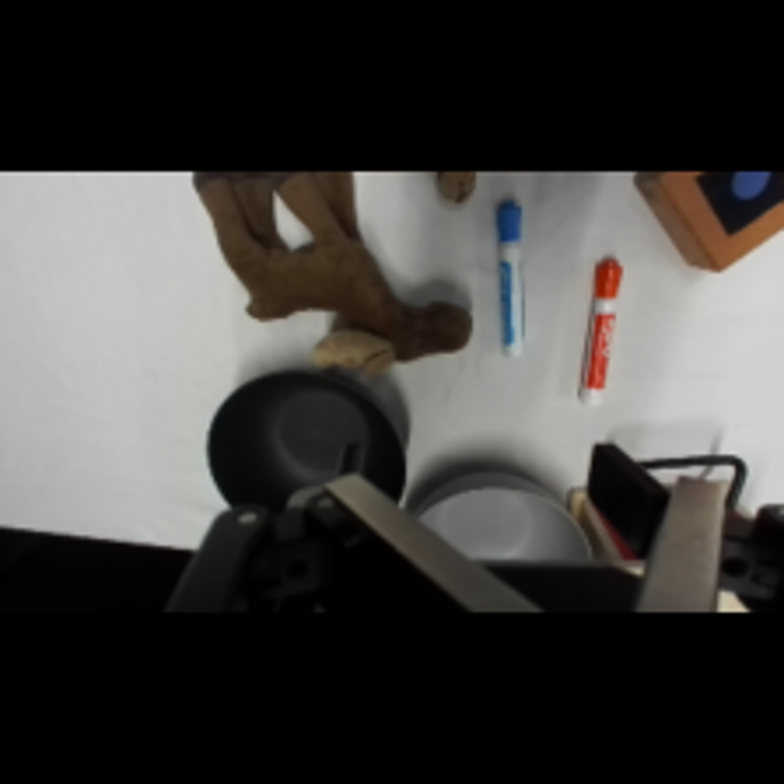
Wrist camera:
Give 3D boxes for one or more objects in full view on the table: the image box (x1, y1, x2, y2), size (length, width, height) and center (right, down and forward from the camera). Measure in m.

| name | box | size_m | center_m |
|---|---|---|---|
| brown stuffed animal | [196, 172, 472, 374] | [0.221, 0.121, 0.057] | [-0.054, -0.095, 0.338] |
| red marker | [581, 259, 623, 406] | [0.118, 0.020, 0.018] | [0.173, -0.048, 0.355] |

